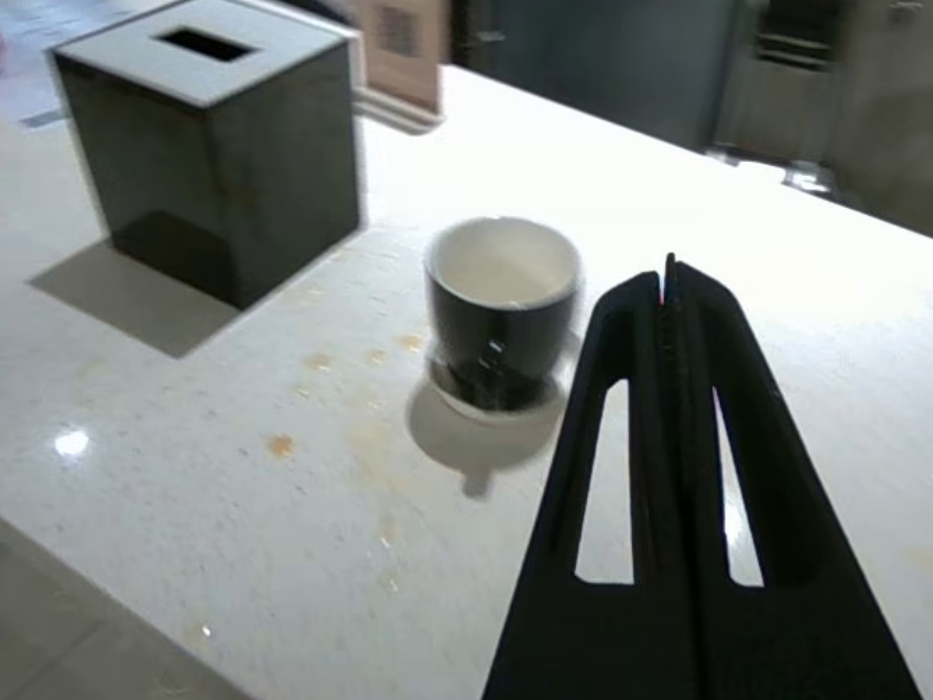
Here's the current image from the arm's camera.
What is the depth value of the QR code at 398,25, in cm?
79.7cm
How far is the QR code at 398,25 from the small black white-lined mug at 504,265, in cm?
36.7cm
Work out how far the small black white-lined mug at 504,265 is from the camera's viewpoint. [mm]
539mm
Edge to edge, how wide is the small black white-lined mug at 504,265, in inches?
3.2in
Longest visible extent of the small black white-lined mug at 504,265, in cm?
11.9cm
